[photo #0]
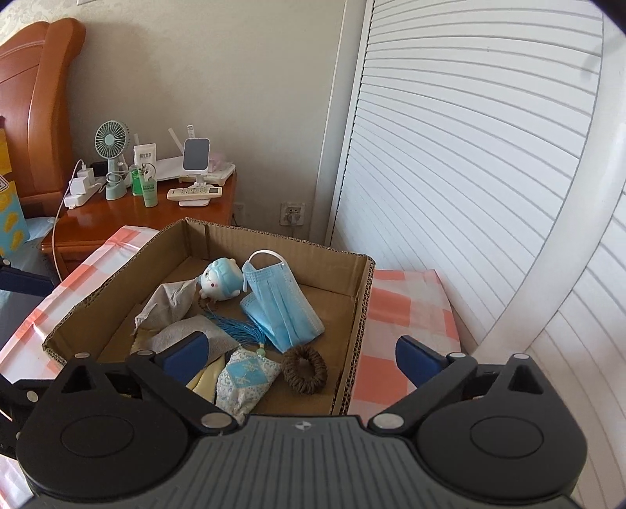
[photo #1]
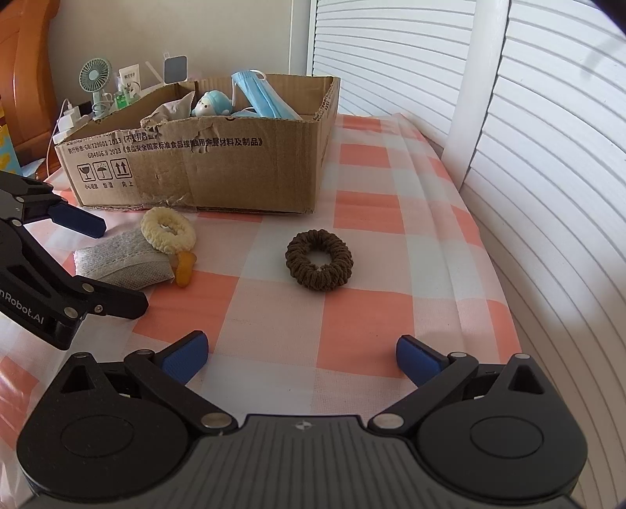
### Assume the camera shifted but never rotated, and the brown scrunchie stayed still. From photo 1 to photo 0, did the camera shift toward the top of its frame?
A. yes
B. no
A

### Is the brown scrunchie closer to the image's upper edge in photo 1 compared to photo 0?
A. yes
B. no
A

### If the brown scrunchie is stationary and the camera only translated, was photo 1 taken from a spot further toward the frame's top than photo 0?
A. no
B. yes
A

